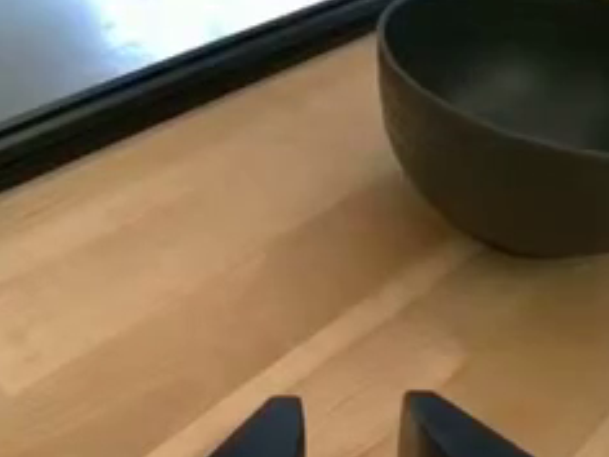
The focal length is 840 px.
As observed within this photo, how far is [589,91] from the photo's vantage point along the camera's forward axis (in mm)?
399

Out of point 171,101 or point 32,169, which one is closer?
point 32,169

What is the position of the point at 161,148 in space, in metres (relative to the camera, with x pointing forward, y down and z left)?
(0.386, -0.036, 0.066)

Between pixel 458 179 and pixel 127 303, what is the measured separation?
0.426ft

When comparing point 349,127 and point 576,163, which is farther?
point 349,127

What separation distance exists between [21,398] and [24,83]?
6.386 feet

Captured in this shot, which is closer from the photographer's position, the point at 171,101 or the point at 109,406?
the point at 109,406

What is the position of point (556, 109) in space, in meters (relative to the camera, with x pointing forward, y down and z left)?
(0.401, -0.055, -0.117)

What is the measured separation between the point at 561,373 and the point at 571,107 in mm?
150

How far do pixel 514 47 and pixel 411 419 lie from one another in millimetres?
336

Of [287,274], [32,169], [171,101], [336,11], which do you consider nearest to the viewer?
[287,274]

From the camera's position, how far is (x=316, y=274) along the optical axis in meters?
0.329

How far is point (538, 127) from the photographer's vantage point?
400 mm

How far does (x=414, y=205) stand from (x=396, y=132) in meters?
0.050

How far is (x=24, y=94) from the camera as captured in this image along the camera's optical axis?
203.5cm

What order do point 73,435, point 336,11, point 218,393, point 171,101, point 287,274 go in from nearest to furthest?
point 73,435
point 218,393
point 287,274
point 171,101
point 336,11

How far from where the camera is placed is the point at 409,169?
336mm

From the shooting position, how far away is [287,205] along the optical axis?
363mm

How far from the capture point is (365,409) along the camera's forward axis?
0.278 m

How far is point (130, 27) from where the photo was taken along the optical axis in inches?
93.57

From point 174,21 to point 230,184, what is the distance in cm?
217.0

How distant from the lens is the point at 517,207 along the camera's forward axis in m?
0.306

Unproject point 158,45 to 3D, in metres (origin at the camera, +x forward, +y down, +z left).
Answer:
(2.308, -0.496, 0.401)
